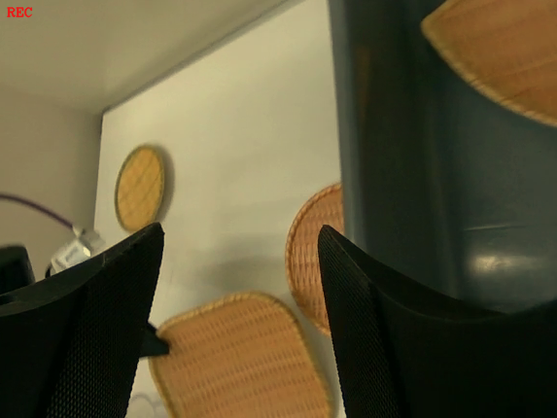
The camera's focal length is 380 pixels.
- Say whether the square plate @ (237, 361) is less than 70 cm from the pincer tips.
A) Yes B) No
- A
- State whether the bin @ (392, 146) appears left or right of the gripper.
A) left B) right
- B
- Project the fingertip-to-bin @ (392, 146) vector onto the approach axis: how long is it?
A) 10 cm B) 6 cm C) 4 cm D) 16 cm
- D
